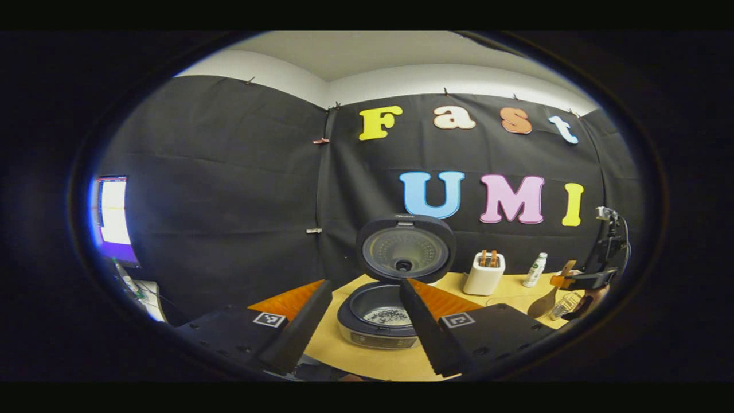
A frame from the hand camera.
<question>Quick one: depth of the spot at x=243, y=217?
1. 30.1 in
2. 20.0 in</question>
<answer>1</answer>
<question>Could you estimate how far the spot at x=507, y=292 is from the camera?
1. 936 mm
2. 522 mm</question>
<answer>2</answer>
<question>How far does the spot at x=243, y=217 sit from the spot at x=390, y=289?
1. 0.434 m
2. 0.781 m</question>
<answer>2</answer>
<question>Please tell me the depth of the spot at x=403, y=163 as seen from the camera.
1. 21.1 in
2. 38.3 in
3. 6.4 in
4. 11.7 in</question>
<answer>2</answer>
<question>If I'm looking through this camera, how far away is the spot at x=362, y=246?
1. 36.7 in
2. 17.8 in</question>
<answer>2</answer>
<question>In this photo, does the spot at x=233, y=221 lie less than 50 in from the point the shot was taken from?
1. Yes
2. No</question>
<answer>1</answer>
